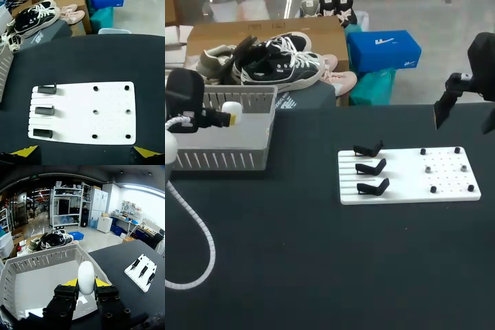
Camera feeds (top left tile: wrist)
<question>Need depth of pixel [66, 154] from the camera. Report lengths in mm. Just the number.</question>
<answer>276</answer>
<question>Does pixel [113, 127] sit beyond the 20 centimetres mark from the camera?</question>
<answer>Yes</answer>
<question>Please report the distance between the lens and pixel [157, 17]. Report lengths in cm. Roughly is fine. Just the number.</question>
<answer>136</answer>
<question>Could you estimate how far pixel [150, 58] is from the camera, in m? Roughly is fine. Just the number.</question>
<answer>0.33</answer>
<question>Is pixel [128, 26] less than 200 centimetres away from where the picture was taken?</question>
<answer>Yes</answer>
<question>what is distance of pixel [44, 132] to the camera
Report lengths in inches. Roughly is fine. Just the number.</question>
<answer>11</answer>
